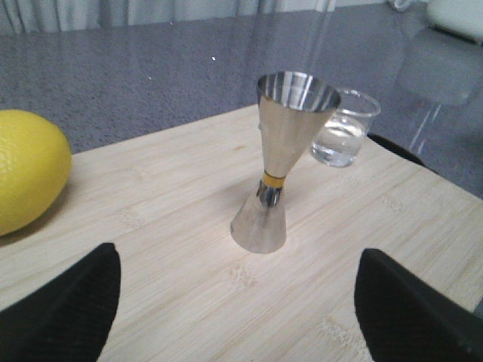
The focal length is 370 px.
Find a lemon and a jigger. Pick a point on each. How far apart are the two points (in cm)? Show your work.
Lemon: at (35, 157), depth ≈ 21.4 cm
Jigger: at (289, 127), depth ≈ 19.7 cm
Gap across the image ≈ 14.3 cm
Depth gap = 21.4 - 19.7 = 1.7 cm
Total distance = √(gap across the image² + depth gap²) = √(14.3² + 1.7²) = 14.4 cm
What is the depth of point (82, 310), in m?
0.09
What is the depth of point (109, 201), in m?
0.27
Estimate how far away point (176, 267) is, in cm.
23.0
